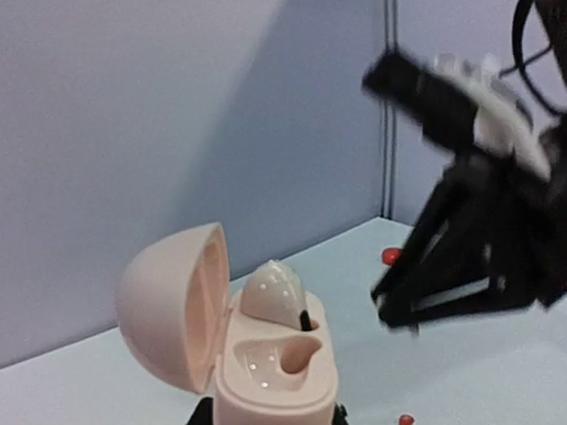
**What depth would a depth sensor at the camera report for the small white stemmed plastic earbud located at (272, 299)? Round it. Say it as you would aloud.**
Eight centimetres.

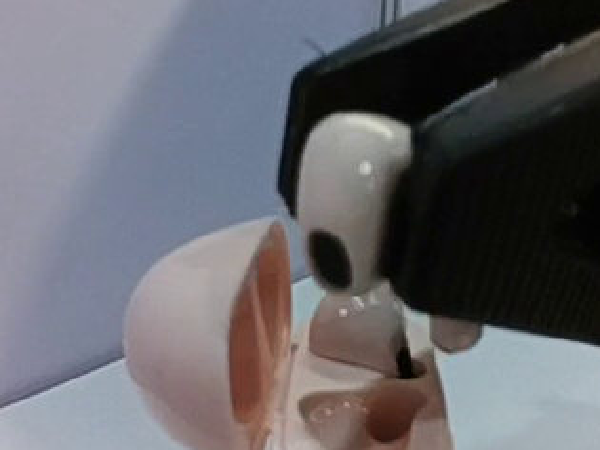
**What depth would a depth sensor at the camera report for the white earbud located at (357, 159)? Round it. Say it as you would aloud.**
Six centimetres.

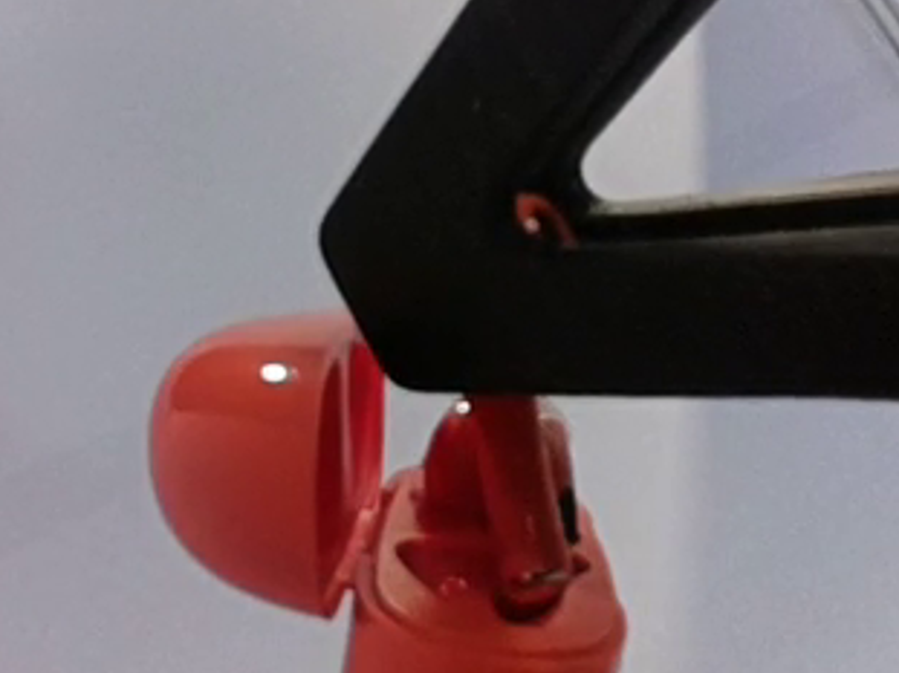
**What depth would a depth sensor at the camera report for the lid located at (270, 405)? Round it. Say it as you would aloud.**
Eight centimetres.

